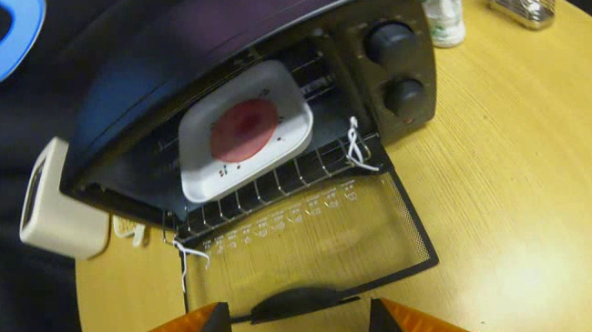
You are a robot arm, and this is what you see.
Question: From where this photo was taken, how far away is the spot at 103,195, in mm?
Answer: About 246 mm.

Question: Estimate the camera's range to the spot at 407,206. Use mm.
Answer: About 263 mm.

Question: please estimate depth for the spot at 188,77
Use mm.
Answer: About 178 mm.

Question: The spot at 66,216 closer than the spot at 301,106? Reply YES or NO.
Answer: NO.

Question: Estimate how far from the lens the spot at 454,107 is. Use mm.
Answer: About 286 mm.

